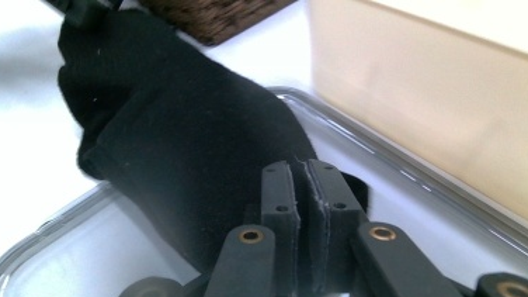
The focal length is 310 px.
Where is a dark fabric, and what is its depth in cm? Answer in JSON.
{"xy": [187, 128], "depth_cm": 14.7}
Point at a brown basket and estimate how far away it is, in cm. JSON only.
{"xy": [212, 20], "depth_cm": 23.0}
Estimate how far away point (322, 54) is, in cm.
17.0
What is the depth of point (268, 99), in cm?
15.6
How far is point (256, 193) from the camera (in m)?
0.115
